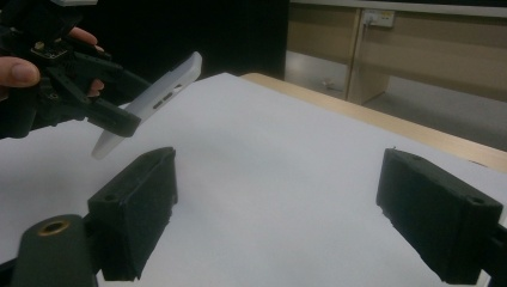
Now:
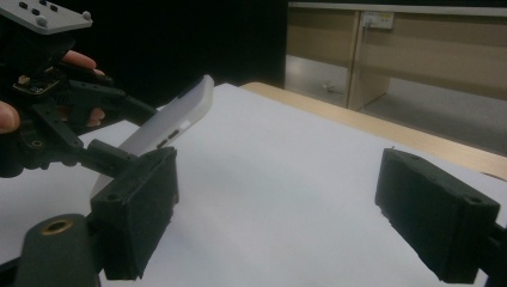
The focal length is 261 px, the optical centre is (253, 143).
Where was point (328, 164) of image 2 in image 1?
[323, 149]
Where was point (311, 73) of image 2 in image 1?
[311, 70]
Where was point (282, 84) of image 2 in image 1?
[282, 77]
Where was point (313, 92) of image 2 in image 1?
[313, 89]
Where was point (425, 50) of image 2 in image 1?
[424, 49]
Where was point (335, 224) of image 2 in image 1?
[327, 202]
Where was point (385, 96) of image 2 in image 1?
[384, 94]
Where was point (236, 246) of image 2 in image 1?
[232, 220]
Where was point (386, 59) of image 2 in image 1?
[386, 57]
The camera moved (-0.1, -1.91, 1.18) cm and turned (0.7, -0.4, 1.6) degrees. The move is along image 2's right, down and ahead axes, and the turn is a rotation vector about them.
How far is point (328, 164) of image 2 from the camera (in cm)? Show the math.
Same point in image 1: (323, 149)
Lens distortion: small
Without the rotation = (323, 149) rotated by (-0.7, 0.4, -1.6) degrees = (325, 150)
Parallax in y = 150 - 164 = -14 px
Pixels from centre = 150 - 143 = 7 px
Depth = (focal length × move down - pixels from centre × move ahead) / parallax = (261 × (-1.91) - 7 × 1.18) / (-14) = (-498.51 - 8.26) / (-14) = -506.77 / (-14) = 36.2 cm
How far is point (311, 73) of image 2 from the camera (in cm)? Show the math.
Same point in image 1: (311, 70)
Lens distortion: small
Without the rotation = (311, 70) rotated by (-0.7, 0.4, -1.6) degrees = (311, 72)
Parallax in y = 72 - 73 = -1 px, too small to triangulate
Estimated depth ≈ 260.3 cm
